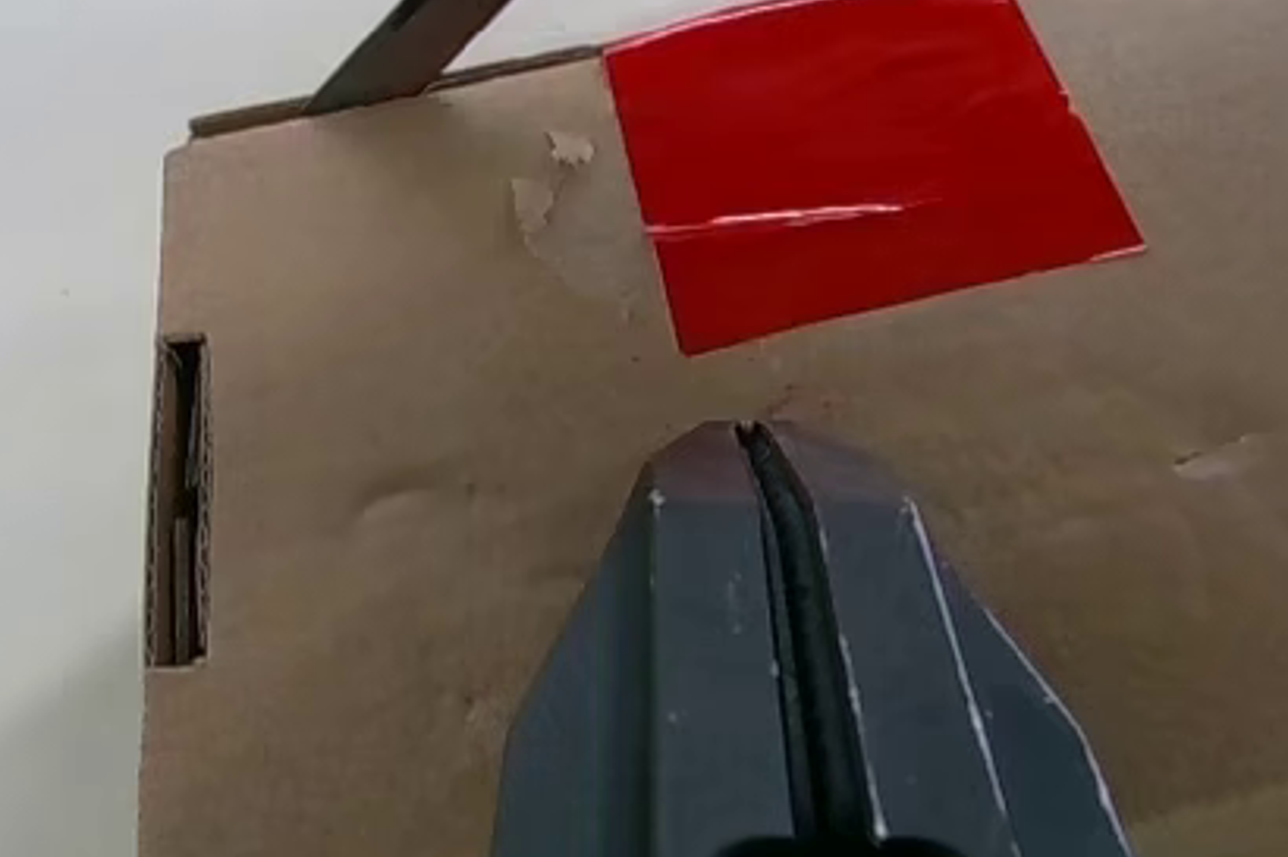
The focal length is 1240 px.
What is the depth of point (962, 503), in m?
0.101
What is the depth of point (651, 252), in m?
0.121
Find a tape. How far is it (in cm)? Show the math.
Pixel: (871, 193)
Opposite edges: (643, 200), (1065, 100)
Apparent size = sqrt((1065 - 643)^2 + (200 - 100)^2) = 434 px
True size: about 4.4 cm
Depth = focal length * true size / apparent size = 1240 * 4.4 / 434 = 12.6 cm
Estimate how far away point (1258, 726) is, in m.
0.088
